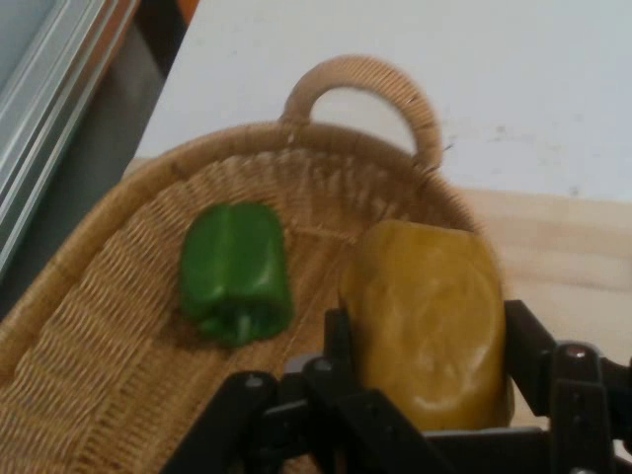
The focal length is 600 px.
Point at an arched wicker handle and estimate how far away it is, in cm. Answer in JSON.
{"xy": [360, 83], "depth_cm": 34.8}
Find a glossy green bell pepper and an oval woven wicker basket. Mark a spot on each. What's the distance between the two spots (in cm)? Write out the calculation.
Glossy green bell pepper: pixel (235, 270), depth ~ 34.5 cm
Oval woven wicker basket: pixel (110, 327), depth ~ 38.0 cm
Offset in the image plane ~ 9.2 cm
Depth offset = 38.0 - 34.5 = 3.5 cm
Straight-line distance = sqrt(offset in the image plane**2 + depth offset**2) = sqrt(9.2**2 + 3.5**2) = 9.8 cm
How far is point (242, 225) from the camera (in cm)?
36.4
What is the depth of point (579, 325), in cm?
38.1
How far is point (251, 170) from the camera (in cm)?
41.0
